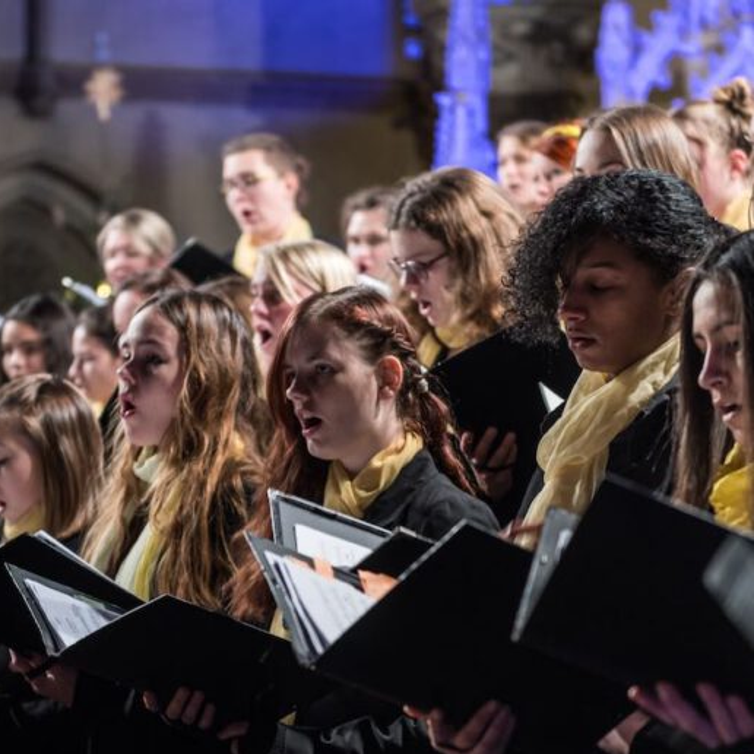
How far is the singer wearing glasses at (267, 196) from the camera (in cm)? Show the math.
Edges: (240, 135), (252, 277)
Physical size ≈ 38.6 cm
Size in the image = √((252 - 240)² + (277 - 135)²) = 143 px
Focal length ≈ 4150 px
Distance = focal length · physical size / size in the image = 4150 · 38.6 / 143 = 1120.2 cm
